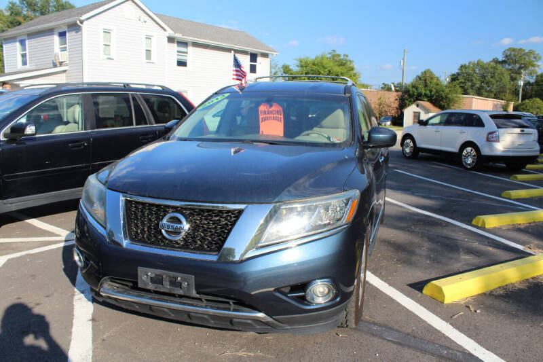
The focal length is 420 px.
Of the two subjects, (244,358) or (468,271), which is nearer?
(244,358)

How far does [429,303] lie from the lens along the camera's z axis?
356 centimetres

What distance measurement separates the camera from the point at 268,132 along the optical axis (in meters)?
3.77

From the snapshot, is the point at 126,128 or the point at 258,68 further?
the point at 258,68

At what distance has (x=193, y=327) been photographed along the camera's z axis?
119 inches

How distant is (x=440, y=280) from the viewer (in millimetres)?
3748

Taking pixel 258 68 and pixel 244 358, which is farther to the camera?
pixel 258 68

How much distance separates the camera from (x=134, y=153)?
337 centimetres

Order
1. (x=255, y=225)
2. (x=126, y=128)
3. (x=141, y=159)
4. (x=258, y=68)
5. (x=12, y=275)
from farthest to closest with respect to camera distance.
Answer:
(x=258, y=68), (x=126, y=128), (x=12, y=275), (x=141, y=159), (x=255, y=225)

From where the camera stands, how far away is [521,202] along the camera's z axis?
7953 mm

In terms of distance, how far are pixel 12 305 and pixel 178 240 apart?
1.82 meters

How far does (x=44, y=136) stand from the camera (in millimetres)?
5465

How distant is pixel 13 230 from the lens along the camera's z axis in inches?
209

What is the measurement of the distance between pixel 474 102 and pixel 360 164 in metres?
64.7

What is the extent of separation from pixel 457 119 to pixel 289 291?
1230 cm

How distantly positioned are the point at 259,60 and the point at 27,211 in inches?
1067

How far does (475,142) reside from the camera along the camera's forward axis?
476 inches

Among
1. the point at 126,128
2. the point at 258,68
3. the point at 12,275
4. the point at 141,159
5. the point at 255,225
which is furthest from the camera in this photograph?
the point at 258,68

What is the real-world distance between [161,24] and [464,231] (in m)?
23.1

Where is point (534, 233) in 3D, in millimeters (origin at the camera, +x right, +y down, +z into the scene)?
(3552, 715, 5723)

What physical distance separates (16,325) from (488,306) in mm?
3645

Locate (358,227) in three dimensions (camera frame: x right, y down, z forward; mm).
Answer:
(534, 289, 2613)

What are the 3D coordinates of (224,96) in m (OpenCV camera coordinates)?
(-0.49, -0.87, 4.40)
